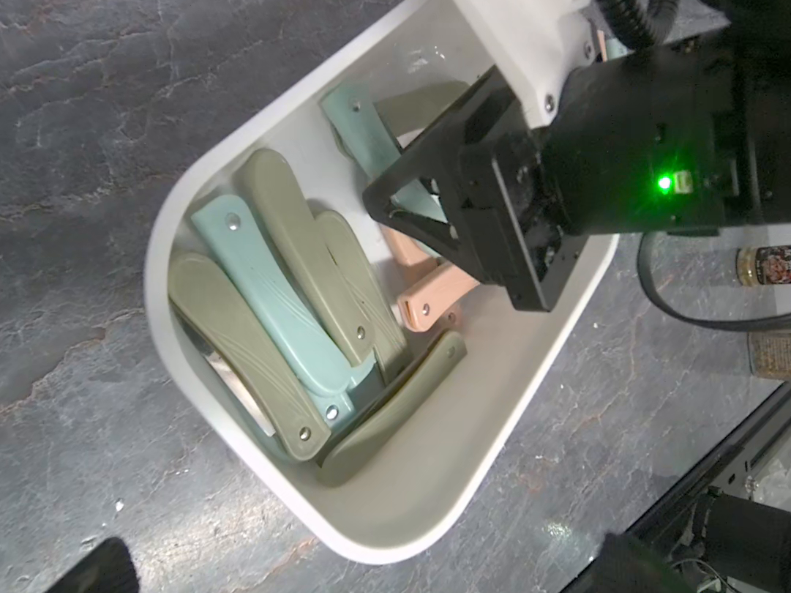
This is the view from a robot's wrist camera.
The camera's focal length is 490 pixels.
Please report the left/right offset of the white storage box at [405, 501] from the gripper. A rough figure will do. 2 cm right
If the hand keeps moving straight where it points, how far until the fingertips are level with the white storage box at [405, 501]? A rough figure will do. 8 cm
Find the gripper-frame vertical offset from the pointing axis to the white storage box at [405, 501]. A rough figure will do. 9 cm down
